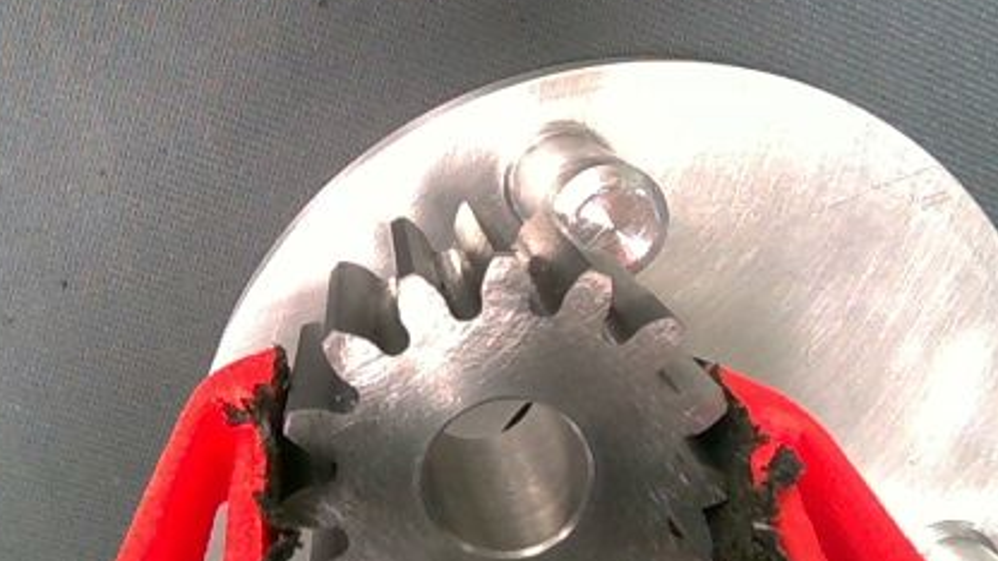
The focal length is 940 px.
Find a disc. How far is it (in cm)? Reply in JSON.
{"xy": [821, 228], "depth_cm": 13.3}
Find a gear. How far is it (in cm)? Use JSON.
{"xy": [504, 480], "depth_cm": 9.0}
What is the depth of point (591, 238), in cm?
10.4
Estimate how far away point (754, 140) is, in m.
0.129
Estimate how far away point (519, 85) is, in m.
0.123
